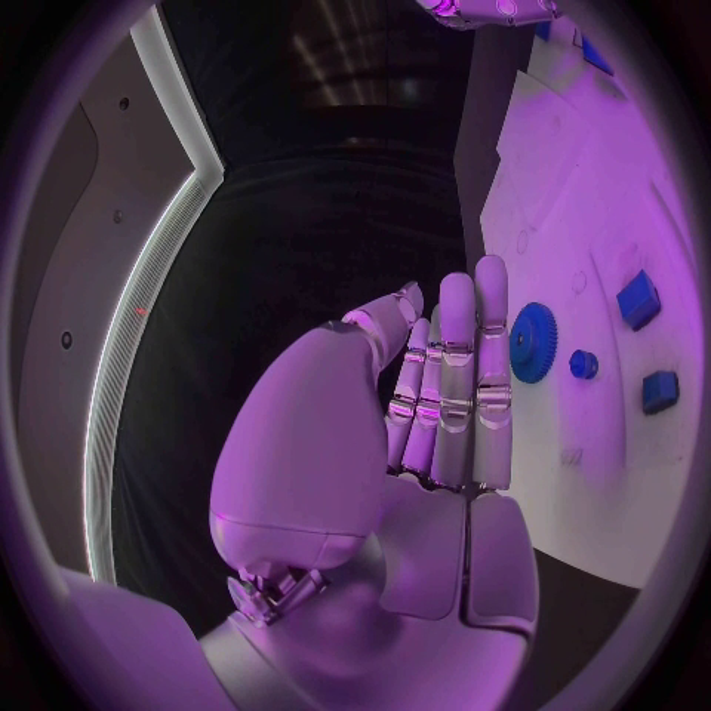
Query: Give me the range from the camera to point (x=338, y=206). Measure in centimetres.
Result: 83.8
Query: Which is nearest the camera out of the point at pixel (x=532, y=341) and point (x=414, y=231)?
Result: point at pixel (x=532, y=341)
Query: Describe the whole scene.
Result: A robotic hand with jointed fingers reaches up through the middle of a round, dark-edged view, lit in purple. To its right is a pale surface with several blue objects on it, some round and some blocky. To the left are a dark area and a glowing white strip along a grey panel.
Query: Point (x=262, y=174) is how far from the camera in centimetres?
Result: 97.7
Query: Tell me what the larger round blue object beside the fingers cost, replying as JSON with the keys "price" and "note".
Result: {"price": null, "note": "The price can't be told from the photo."}
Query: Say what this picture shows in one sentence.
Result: A purple-lit robotic hand is held next to a pale surface with blue objects scattered on it.
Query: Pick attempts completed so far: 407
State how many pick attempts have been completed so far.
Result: 407 pick attempts
